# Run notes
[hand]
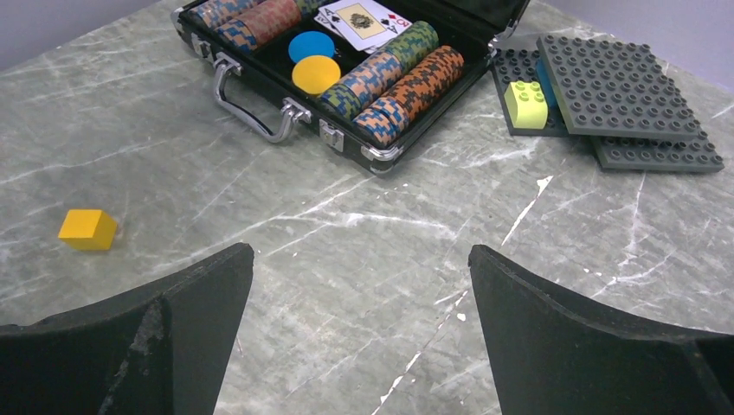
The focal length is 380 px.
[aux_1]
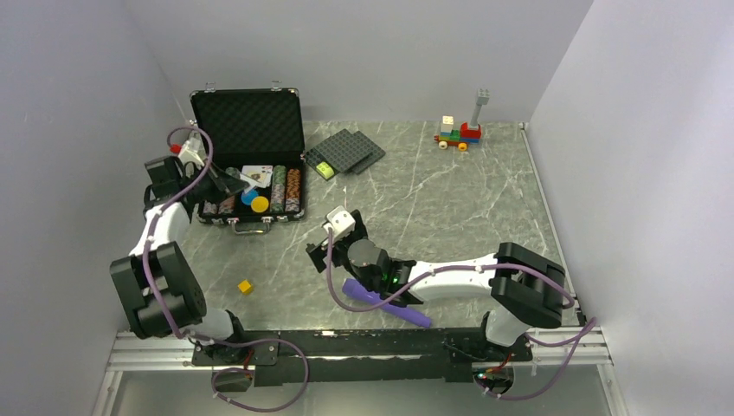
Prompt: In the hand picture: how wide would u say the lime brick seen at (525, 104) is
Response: 3.9 centimeters.

